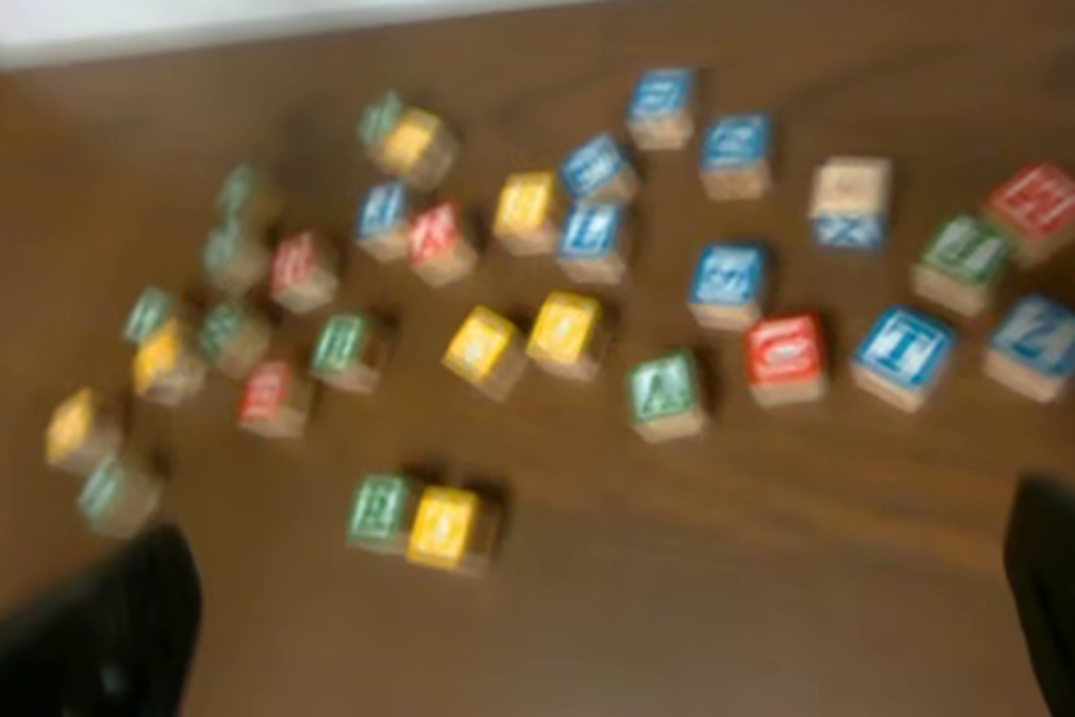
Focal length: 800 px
To increase the gap between the yellow block near (447, 508) and the plain-faced cube near (1044, 336) by moving only the yellow block near (447, 508), do I sweep it left or right in the image?

Left

To give the yellow cube near (486, 351) more sideways clearance from the plain-faced cube near (1044, 336), which way should the yellow cube near (486, 351) be slid in the image, left or right?

Left

